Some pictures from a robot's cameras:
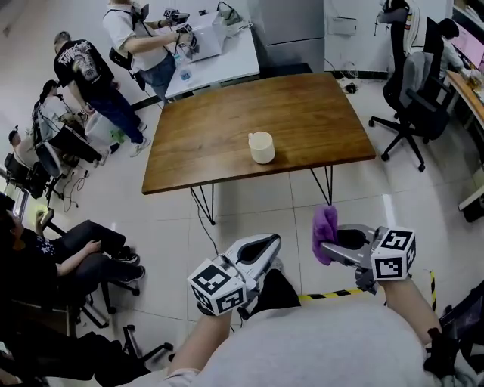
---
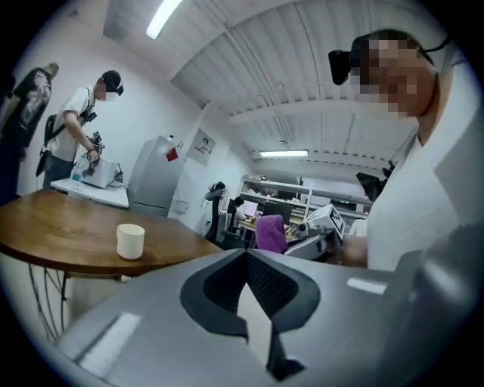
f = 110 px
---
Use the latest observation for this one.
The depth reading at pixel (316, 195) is 2.85 m.
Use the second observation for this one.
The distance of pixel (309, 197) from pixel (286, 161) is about 1.79 m.
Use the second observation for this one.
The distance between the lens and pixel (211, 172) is 2.49 m.
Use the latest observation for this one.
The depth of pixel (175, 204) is 1.90 m.
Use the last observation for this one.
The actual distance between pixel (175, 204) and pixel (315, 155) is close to 3.82 m.
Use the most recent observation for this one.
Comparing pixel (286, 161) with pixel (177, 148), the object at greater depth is pixel (286, 161).
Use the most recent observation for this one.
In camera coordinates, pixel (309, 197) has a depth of 2.51 m.
